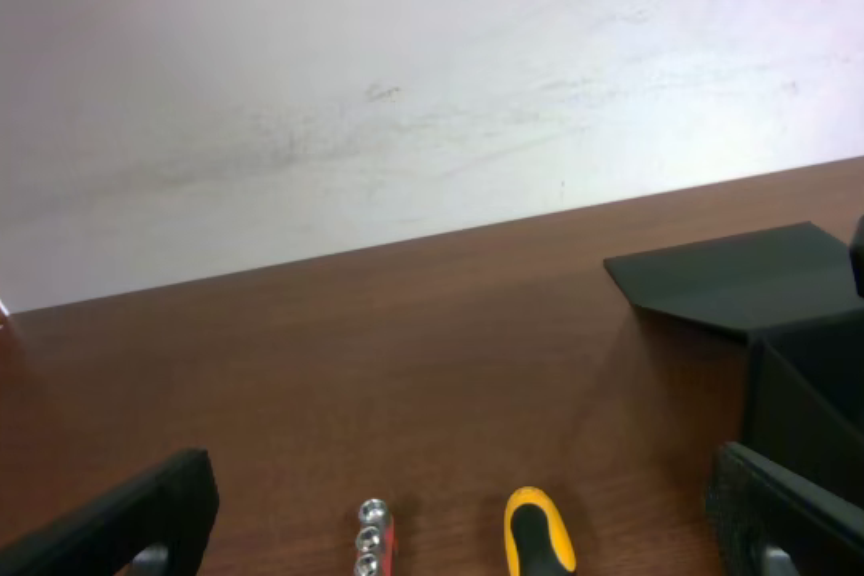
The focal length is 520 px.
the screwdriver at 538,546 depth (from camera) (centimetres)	23.0
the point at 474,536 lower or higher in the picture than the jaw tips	lower
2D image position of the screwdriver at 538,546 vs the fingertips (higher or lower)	lower
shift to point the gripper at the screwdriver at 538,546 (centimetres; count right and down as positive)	[+3.3, +13.2]
